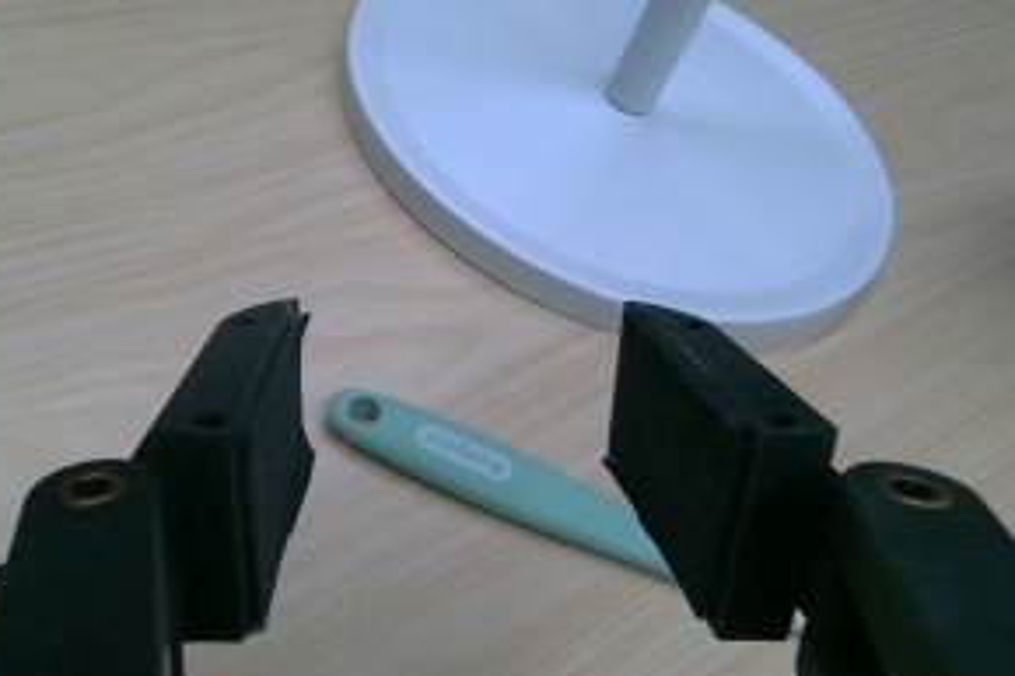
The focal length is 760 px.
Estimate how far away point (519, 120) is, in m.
0.258
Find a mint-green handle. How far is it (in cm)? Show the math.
Position in the image: (488, 474)
Edges: (491, 508), (517, 450)
Size in the image = √((517 − 491)² + (508 − 450)²) = 64 px
Actual size ≈ 1.5 cm
Distance from the camera = focal length × actual size ÷ size in the image = 760 × 1.5 ÷ 64 = 17.8 cm
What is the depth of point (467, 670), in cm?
16.3
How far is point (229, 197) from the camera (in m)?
0.225
